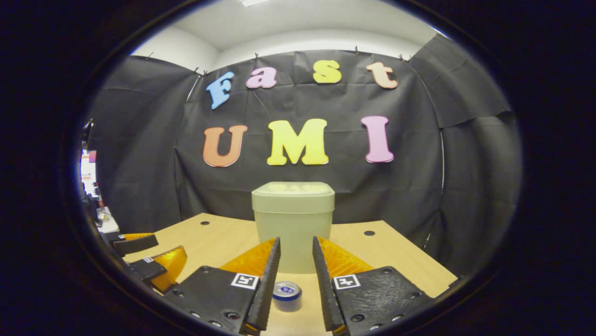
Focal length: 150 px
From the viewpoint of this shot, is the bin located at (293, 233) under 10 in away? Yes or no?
no

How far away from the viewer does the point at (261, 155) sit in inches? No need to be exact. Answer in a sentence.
The z-distance from the camera to the point at (261, 155) is 34 in.

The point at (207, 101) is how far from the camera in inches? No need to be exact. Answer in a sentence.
From where the picture was taken, the point at (207, 101) is about 34 in away.

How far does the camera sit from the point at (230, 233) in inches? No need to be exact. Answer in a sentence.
Seen from the camera, the point at (230, 233) lies at a depth of 25 in.

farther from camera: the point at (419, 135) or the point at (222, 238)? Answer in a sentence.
Comparing the point at (419, 135) with the point at (222, 238), the object at greater depth is the point at (419, 135).

